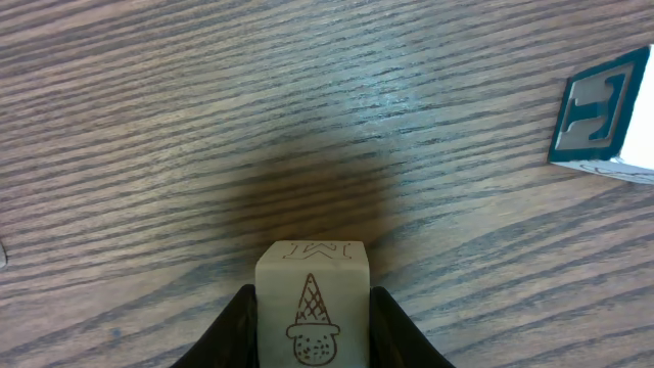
Can you tell me which is farther away, pixel <125, 196> or the cream cube at <311, 305>?
[A] pixel <125, 196>
[B] the cream cube at <311, 305>
Answer: A
In this picture, how far from the camera is pixel <178, 41>?
[A] 66 mm
[B] 116 mm
Answer: B
How far back from the lens is pixel <363, 192>?
[A] 197 mm
[B] 114 mm
Answer: B
How far into the scene is pixel <512, 146>, counting from the camera?
[A] 110 mm
[B] 216 mm
[C] 56 mm
[D] 29 mm
Answer: A
In three-dimensional space, how far apart are the cream cube at <311, 305> and pixel <125, 196>?
[A] 81 mm
[B] 33 mm
[C] 51 mm
[D] 127 mm
Answer: A
Depth estimate for pixel <175, 192>, please.
[A] 241 mm
[B] 118 mm
Answer: B
From pixel <214, 66>, how far is pixel <600, 188>?
[A] 137 mm
[B] 44 mm
[C] 78 mm
[D] 241 mm
Answer: A
